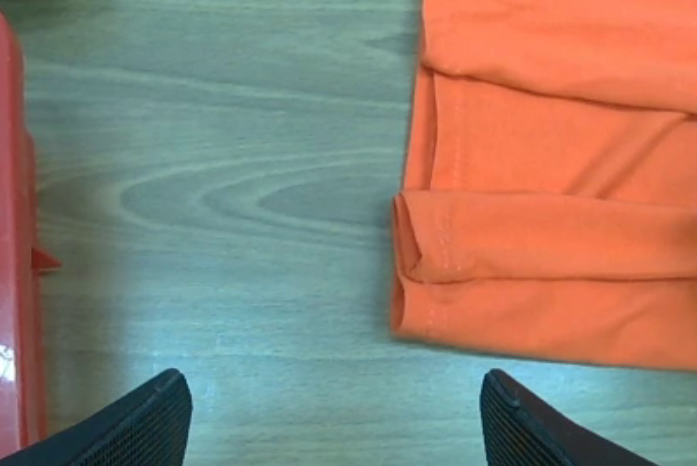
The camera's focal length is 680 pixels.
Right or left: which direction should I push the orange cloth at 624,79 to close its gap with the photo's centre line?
left
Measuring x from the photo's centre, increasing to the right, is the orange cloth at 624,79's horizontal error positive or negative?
positive
